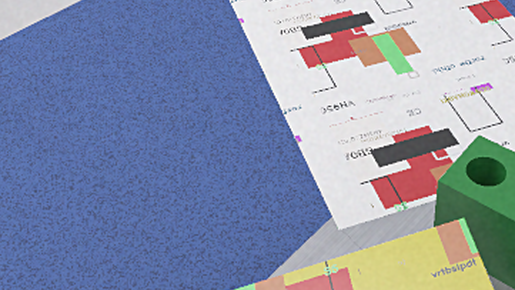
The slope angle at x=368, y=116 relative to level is 0 deg.
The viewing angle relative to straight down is 45 deg.
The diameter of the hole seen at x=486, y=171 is 23 millimeters.
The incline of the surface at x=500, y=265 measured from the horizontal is 90 deg.
